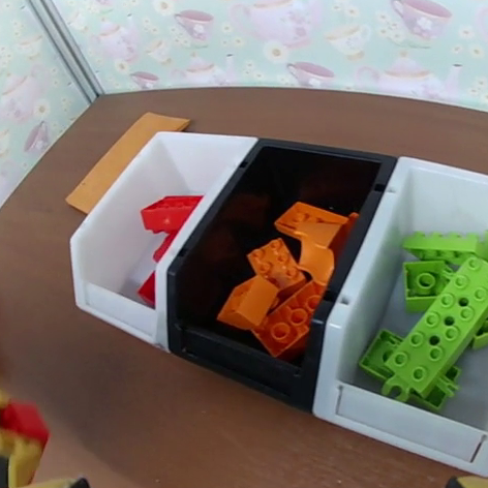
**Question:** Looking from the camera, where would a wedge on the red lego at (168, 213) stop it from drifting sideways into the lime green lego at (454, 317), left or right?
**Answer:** Right.

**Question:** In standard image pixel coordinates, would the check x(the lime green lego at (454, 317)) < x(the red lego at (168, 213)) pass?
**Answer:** No.

